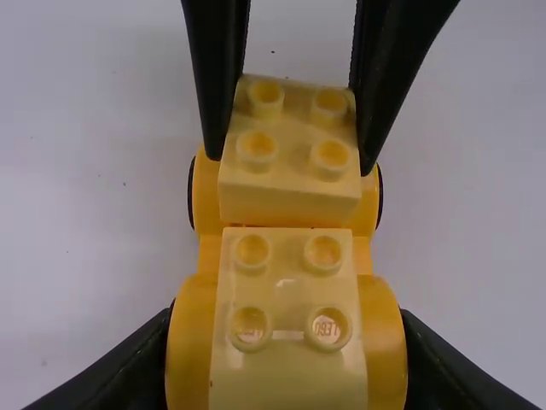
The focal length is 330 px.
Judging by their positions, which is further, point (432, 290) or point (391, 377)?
point (432, 290)

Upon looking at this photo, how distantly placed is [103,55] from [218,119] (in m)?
0.127

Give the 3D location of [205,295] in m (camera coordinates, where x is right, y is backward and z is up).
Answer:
(-0.018, -0.080, -0.021)

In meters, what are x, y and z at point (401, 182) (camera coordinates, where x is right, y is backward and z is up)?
(0.051, -0.141, 0.011)

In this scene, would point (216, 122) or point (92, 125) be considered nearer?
point (216, 122)

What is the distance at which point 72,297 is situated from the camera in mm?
107

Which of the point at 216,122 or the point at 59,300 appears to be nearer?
the point at 216,122

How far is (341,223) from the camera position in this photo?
0.281 ft

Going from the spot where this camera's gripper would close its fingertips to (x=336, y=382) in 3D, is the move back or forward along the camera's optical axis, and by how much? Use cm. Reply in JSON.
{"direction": "back", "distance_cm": 2.6}

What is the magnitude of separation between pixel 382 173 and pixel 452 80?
0.260 ft

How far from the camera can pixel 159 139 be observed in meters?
0.143

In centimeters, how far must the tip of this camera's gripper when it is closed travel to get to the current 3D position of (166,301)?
4.1

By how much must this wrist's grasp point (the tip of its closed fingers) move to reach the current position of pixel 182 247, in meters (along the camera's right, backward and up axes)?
(-0.036, -0.025, 0.020)

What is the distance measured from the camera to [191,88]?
159mm

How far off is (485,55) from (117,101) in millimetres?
200

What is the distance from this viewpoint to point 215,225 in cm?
9.8

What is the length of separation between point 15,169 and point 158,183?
56mm

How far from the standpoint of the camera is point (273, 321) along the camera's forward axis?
71mm

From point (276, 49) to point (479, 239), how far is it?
13.5cm

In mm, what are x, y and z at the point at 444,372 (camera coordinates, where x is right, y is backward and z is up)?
(30, -60, -30)

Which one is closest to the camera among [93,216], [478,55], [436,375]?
[436,375]

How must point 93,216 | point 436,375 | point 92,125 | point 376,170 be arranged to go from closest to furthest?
point 436,375
point 376,170
point 93,216
point 92,125

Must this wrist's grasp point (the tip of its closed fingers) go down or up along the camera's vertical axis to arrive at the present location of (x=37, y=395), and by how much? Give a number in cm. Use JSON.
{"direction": "down", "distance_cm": 1.8}

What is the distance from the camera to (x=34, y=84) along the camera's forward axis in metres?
0.153

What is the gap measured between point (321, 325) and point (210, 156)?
4.9 cm

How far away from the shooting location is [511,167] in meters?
0.150

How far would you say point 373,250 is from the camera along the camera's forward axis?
0.125m
